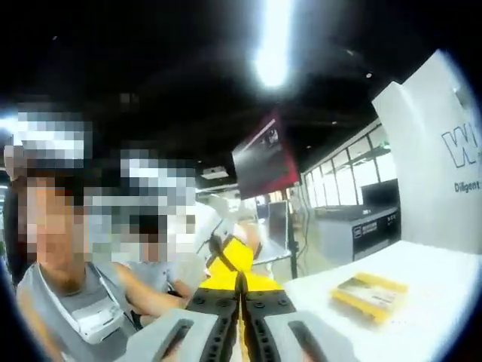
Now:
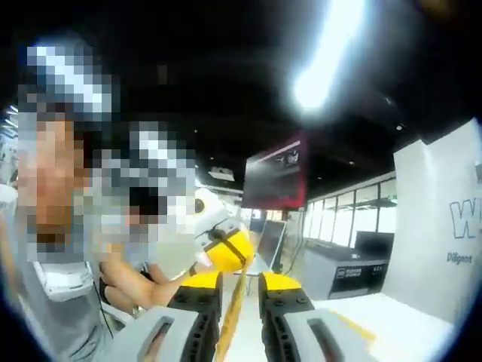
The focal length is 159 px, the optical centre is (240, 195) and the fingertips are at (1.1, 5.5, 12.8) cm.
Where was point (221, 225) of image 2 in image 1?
[218, 230]
